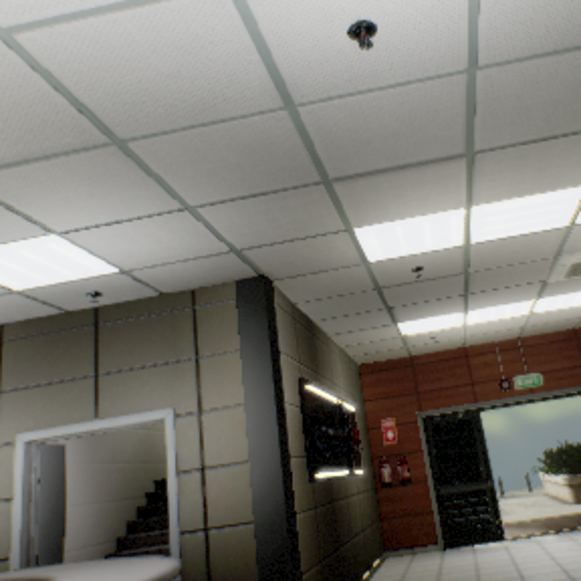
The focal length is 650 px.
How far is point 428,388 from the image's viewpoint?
11.7m

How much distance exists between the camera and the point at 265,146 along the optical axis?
3.89 metres

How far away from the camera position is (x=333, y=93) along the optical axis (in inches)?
134

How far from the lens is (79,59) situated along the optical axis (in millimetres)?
2982

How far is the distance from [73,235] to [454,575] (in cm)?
646

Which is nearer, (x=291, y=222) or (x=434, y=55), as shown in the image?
(x=434, y=55)

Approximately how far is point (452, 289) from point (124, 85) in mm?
5350

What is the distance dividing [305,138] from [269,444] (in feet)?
10.0

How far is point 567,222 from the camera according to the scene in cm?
579

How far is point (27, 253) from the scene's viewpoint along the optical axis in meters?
5.17

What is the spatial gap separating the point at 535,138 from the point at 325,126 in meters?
1.48

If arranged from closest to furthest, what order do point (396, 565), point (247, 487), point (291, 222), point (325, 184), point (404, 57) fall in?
point (404, 57), point (325, 184), point (291, 222), point (247, 487), point (396, 565)

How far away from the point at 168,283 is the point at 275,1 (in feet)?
12.8

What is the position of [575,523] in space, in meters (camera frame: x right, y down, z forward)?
(5.14, 4.13, 11.41)

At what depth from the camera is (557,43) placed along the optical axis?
3112 mm

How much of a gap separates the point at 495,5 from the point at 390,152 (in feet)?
4.61

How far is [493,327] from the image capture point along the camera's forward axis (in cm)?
1030

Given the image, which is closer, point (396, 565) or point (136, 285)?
point (136, 285)

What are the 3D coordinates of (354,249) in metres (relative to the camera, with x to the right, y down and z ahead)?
(0.60, -0.40, 5.87)

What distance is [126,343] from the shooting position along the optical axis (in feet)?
21.4

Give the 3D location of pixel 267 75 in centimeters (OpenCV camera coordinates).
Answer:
(-11, -109, 320)

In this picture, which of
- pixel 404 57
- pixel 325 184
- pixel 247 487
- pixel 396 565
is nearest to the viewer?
pixel 404 57

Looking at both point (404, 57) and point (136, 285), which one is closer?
point (404, 57)
